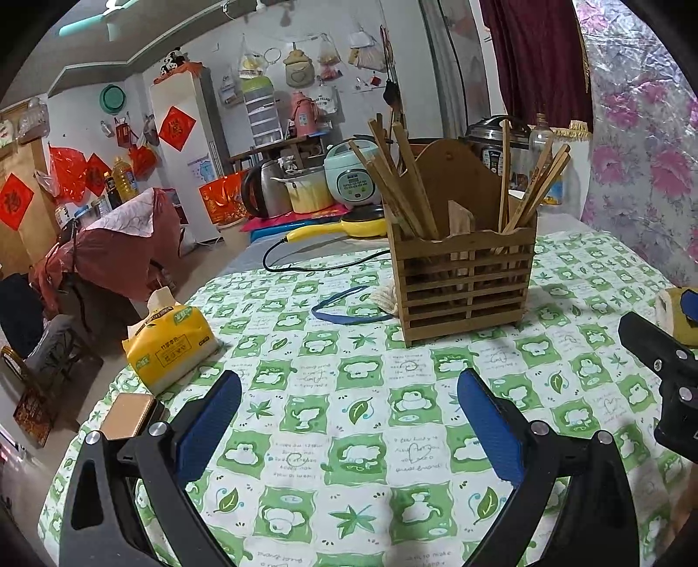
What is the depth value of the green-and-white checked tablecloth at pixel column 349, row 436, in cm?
19.4 centimetres.
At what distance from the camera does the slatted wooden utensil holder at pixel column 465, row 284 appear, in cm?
24.1 centimetres.
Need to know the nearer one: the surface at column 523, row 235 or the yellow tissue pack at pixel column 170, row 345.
The surface at column 523, row 235.
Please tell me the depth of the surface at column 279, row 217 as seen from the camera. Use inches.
37.0 inches.
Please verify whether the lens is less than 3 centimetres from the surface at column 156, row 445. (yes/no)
No.
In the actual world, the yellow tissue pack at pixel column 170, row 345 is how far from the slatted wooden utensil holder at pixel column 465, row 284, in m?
0.328 metres.
